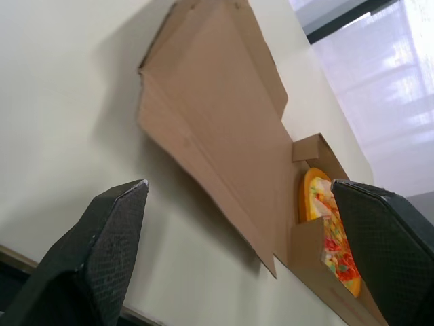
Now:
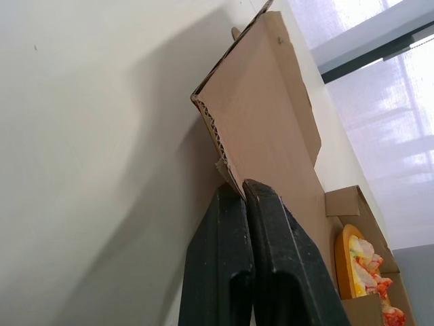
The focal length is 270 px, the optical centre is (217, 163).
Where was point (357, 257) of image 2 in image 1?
[317, 194]
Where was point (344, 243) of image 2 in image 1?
[305, 183]
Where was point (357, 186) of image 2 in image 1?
[320, 134]
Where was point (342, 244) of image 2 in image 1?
[303, 183]
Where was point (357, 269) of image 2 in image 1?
[315, 203]
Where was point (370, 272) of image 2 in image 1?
[328, 206]
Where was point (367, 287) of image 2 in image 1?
[323, 216]
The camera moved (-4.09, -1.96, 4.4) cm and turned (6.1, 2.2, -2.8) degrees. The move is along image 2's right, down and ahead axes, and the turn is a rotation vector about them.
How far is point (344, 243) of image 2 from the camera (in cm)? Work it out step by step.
In image 1: (305, 183)
Lens distortion: small
Without the rotation = (305, 183) rotated by (-6.1, -2.2, 2.8) degrees = (293, 216)
Parallax in x = 293 − 344 = -51 px
Pixels from centre = 293 − 217 = 76 px
Depth = (focal length × move right − pixels from centre × move ahead) ÷ parallax = (270 × (-4.09) − 76 × 4.4) ÷ (-51) = (-1104.3 − 334.4) ÷ (-51) = -1438.7 ÷ (-51) = 28.2 cm
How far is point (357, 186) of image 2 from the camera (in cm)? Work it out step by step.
In image 1: (320, 134)
Lens distortion: small
Without the rotation = (320, 134) rotated by (-6.1, -2.2, 2.8) degrees = (308, 168)
Parallax in x = 308 − 357 = -49 px
Pixels from centre = 308 − 217 = 91 px
Depth = (focal length × move right − pixels from centre × move ahead) ÷ parallax = (270 × (-4.09) − 91 × 4.4) ÷ (-49) = (-1104.3 − 400.4) ÷ (-49) = -1504.7 ÷ (-49) = 30.7 cm
